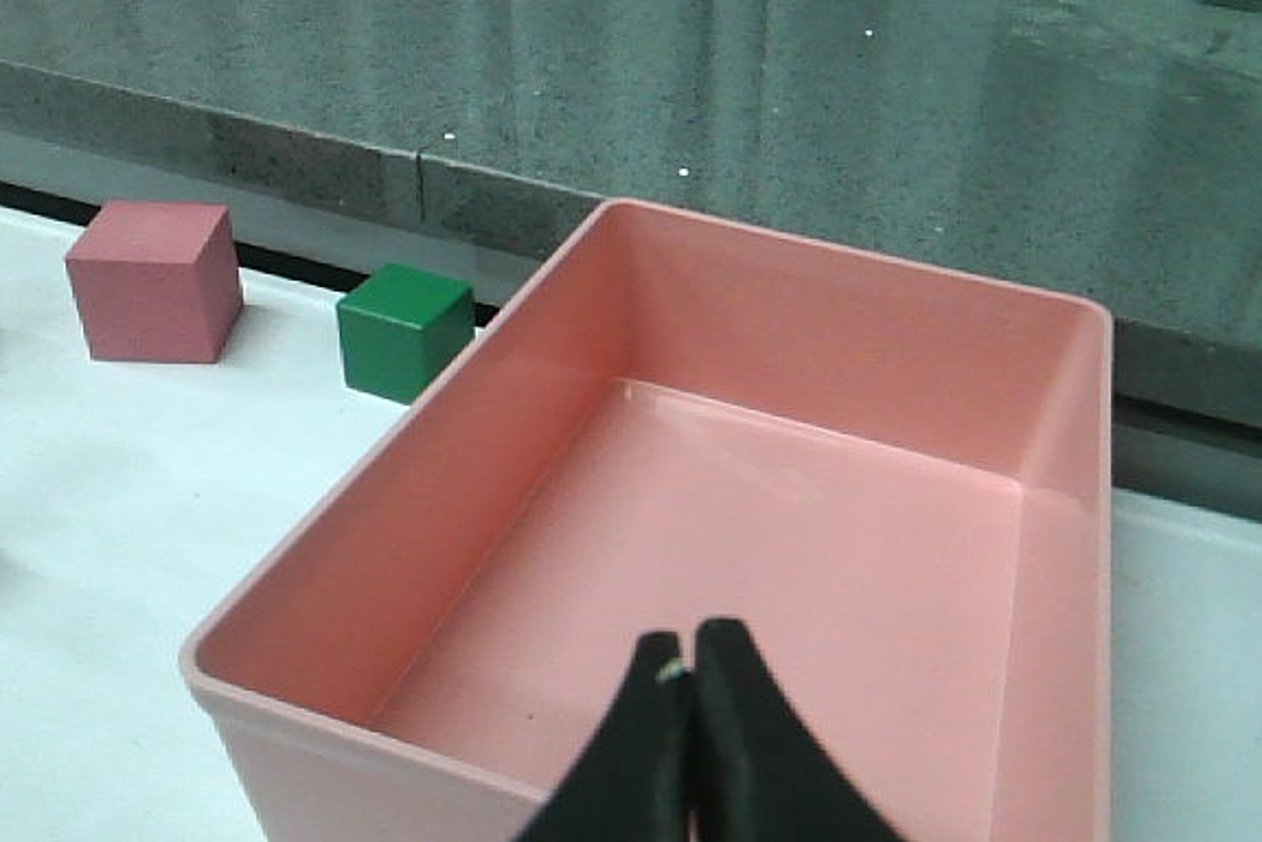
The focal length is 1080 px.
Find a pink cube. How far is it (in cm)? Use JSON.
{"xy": [152, 268], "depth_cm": 51.9}
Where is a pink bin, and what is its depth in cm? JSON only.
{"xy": [833, 448], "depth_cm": 53.7}
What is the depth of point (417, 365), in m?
0.524
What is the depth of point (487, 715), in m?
0.389
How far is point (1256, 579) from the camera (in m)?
0.498
